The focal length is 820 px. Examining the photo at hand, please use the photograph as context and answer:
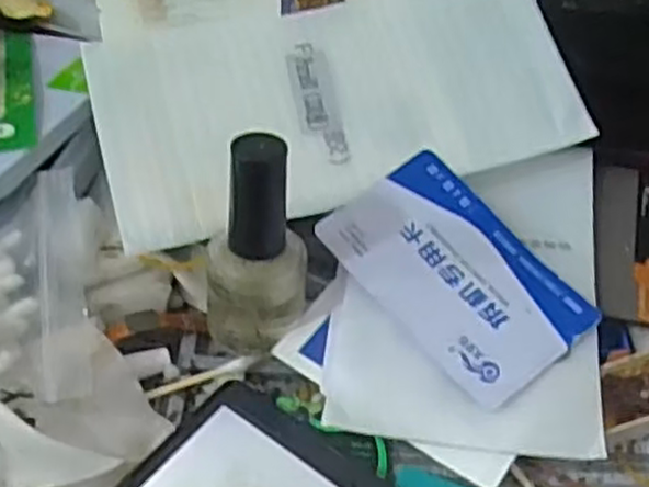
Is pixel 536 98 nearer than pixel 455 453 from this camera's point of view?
No

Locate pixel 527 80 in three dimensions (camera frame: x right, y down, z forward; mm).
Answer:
(76, -61, 303)

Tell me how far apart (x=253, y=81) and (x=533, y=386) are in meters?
0.15

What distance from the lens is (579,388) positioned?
9.82 inches

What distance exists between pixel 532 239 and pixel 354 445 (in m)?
0.10

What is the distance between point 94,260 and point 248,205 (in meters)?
0.06

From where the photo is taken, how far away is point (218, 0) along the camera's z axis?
326 millimetres

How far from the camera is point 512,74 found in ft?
1.00

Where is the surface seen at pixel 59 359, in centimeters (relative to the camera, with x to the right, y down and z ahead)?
(-7.8, 3.4, 24.7)

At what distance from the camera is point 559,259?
281 millimetres

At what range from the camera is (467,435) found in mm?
242

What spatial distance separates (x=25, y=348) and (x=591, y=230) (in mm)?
191

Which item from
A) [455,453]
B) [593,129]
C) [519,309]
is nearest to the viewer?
[455,453]

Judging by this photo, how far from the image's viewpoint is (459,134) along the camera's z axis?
0.975 ft

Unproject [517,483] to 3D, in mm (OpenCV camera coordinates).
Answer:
(59, 73, 249)

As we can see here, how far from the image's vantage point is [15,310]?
25.6 centimetres

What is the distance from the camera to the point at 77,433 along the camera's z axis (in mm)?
248

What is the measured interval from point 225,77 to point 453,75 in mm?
85

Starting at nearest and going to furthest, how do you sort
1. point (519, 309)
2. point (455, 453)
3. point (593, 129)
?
point (455, 453) → point (519, 309) → point (593, 129)

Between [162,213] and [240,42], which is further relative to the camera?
[240,42]

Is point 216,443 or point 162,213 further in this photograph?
point 162,213

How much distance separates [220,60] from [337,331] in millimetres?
113

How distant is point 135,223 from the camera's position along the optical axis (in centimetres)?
27.6
